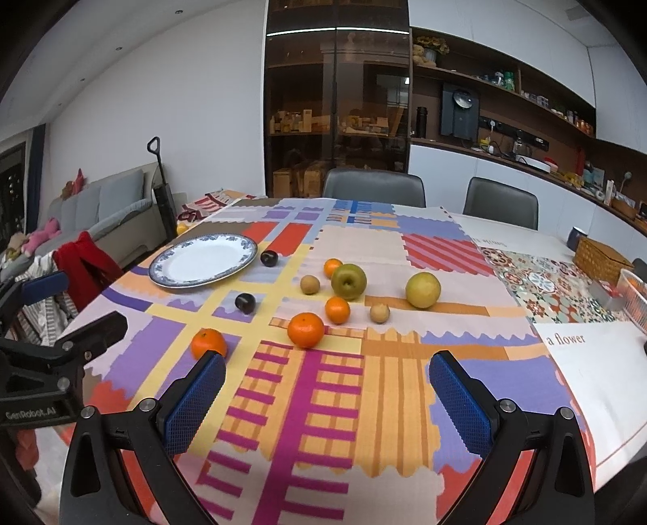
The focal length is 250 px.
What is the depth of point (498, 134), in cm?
124.4
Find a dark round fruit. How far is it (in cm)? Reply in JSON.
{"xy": [246, 303], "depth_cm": 30.9}
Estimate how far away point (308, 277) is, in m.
0.355
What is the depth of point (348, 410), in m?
0.206
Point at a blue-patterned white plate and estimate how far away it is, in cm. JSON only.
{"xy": [205, 259], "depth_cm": 44.2}
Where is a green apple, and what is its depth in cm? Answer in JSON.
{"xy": [349, 278], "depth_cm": 33.0}
